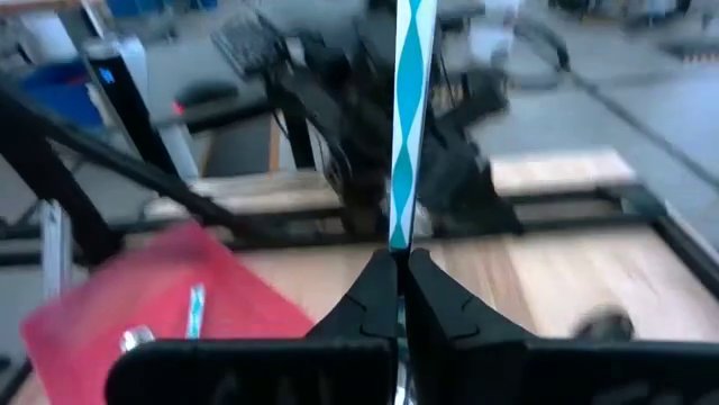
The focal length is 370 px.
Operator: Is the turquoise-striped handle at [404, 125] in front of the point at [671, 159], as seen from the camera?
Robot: yes
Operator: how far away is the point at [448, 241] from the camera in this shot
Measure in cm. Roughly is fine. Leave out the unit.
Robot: 47
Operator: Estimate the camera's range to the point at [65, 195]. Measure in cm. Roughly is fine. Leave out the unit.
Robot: 42
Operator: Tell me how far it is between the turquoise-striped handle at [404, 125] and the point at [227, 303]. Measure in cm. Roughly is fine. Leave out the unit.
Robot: 39
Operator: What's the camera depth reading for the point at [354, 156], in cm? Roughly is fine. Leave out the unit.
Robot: 38
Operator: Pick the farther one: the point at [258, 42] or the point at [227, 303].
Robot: point at [258, 42]
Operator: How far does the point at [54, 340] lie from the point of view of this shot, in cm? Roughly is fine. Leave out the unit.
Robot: 37
